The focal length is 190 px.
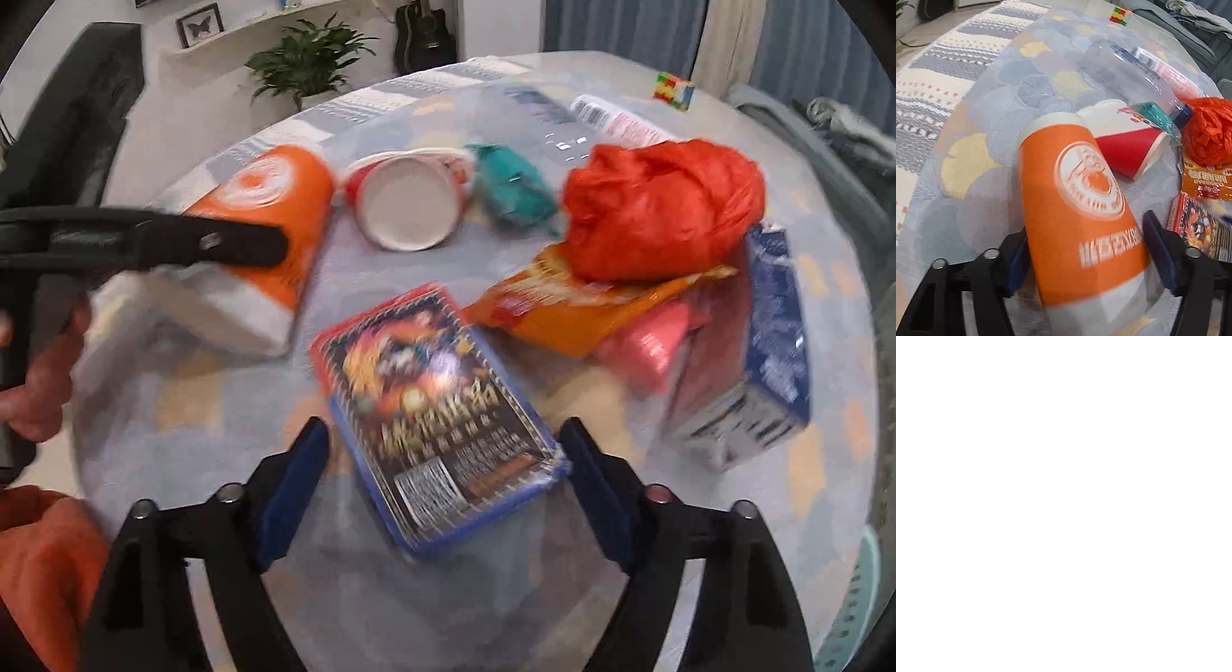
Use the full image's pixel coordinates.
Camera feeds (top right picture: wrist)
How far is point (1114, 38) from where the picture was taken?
0.334m

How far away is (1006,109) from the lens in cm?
17.2

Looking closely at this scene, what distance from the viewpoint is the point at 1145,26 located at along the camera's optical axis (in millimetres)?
587

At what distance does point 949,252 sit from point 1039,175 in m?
0.083

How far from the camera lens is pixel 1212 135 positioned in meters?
0.159

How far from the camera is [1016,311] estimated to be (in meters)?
0.095

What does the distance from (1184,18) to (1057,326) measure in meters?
1.661

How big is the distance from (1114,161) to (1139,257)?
79mm

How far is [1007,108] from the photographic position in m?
0.173

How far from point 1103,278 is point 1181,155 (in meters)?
0.192

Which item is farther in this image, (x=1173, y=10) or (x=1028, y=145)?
(x=1173, y=10)

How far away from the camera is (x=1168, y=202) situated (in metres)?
0.165

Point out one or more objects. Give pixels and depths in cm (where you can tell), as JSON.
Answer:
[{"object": "clear bottle", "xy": [1125, 76]}, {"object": "round table", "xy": [974, 211], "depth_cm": 12.1}, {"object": "orange paper cup", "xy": [1075, 198], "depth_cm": 8.9}]

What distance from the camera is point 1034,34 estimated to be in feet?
0.881

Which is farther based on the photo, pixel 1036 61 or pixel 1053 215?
pixel 1036 61

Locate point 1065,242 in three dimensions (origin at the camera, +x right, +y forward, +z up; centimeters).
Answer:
(0.0, 8.0, -3.2)

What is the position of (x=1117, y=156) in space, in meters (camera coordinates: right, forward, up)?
(0.041, 0.143, 0.008)
